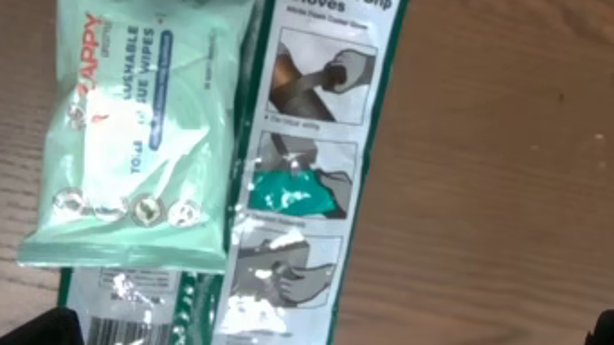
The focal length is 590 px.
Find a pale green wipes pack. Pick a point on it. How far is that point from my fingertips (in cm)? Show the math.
Where the fingertips would meet: pixel (326, 344), depth ≈ 9.5 cm
Pale green wipes pack: pixel (152, 26), depth ≈ 22.5 cm
Forward = object depth - fingertip depth = 22.5 - 9.5 = 13.0 cm
Right of the fingertips ≈ -6.8 cm
Down from the fingertips ≈ -7.7 cm
Distance = √(forward² + right² + down²) = √(13.0² + (-6.8)² + (-7.7)²) = 16.6 cm
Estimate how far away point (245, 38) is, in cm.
25.5
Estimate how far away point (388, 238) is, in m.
0.317
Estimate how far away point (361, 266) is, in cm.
31.6
